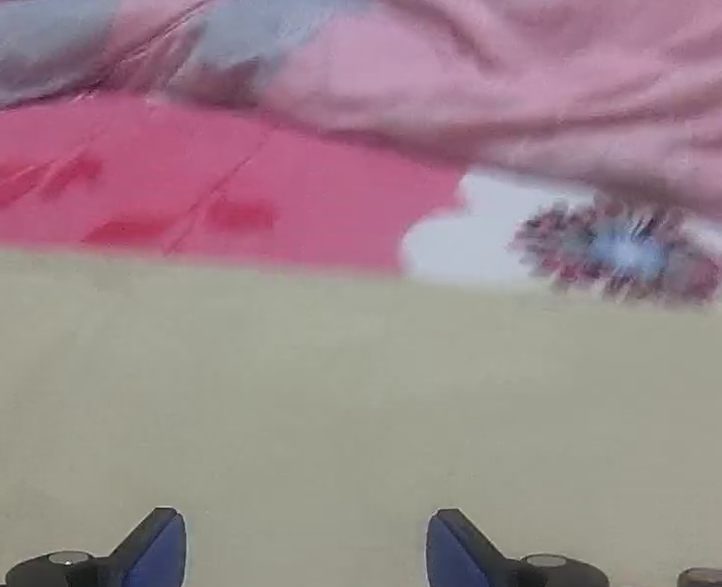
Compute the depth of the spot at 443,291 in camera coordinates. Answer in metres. 0.343
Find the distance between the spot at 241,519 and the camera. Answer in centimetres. 21.5
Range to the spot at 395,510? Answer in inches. 8.7
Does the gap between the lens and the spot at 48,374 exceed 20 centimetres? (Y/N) Y
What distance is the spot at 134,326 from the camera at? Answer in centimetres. 30.8
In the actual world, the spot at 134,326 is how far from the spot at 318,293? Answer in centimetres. 8.3
